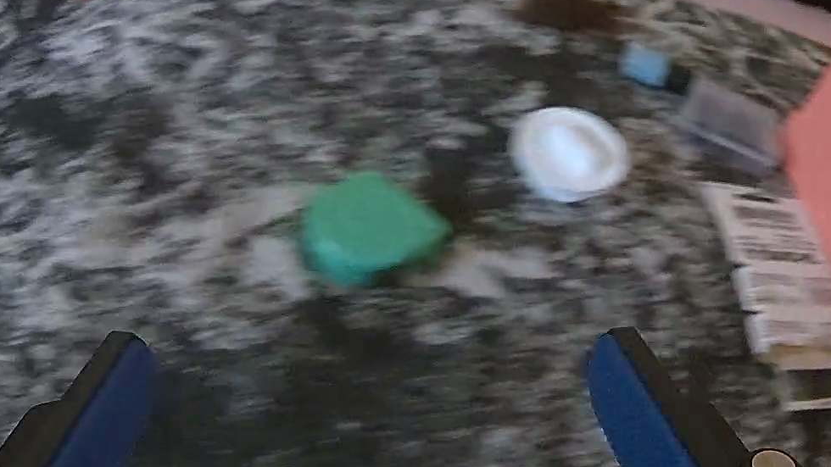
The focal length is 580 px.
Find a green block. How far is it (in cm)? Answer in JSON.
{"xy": [373, 230], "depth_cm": 27.6}
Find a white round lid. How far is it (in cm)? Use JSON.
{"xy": [570, 152], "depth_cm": 31.1}
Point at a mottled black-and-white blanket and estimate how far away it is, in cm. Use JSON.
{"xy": [55, 198], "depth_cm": 30.1}
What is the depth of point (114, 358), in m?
0.097
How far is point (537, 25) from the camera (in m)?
0.417
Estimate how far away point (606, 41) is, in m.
0.411
